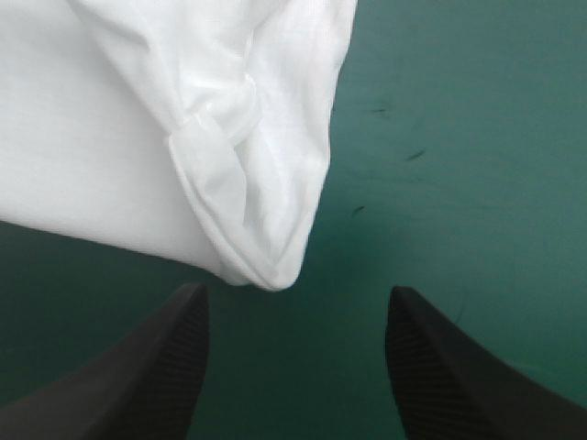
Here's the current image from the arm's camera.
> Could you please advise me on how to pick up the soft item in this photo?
Gently pinch a raised fold of the white fabric and lift it slowly.
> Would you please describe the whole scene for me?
A piece of white fabric with soft folds lies on a dark green surface, reaching in from the upper left. Two dark, blurry gripper fingers extend up from the bottom edge. A few small dark marks can be seen on the green surface to the right of the fabric.
> What distance is the point at pixel (271,269) from the camera at? No need to be exact.
approximately 166 millimetres
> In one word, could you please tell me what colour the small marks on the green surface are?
Dark
> depth of point (165,290)
No need to be exact.
approximately 185 millimetres
